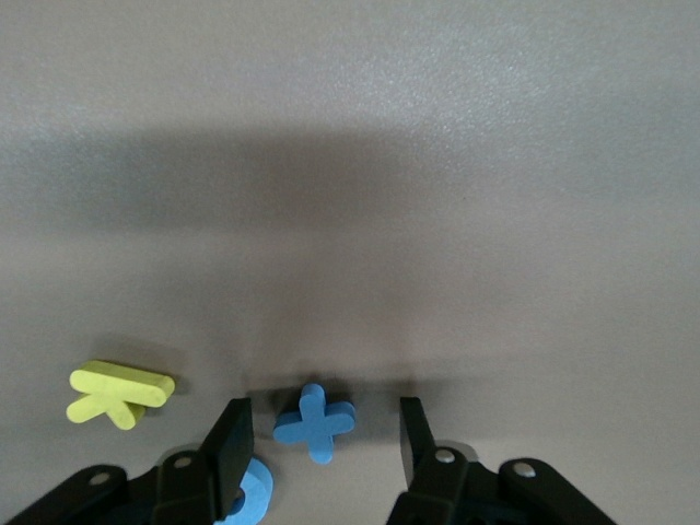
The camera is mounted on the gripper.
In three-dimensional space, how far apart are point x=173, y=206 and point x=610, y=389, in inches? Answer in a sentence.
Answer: The vector from point x=173, y=206 to point x=610, y=389 has a length of 6.6in.
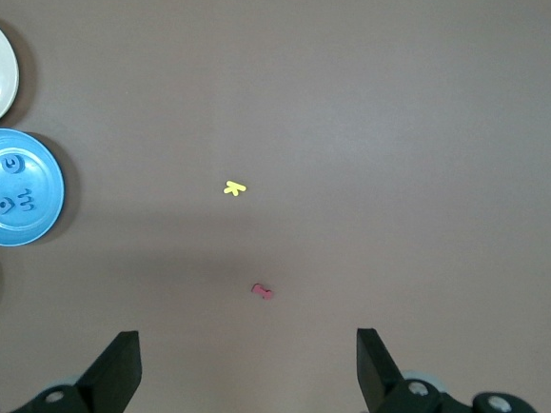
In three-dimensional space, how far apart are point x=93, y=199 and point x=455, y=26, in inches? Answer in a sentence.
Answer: The vector from point x=93, y=199 to point x=455, y=26 has a length of 26.2in.
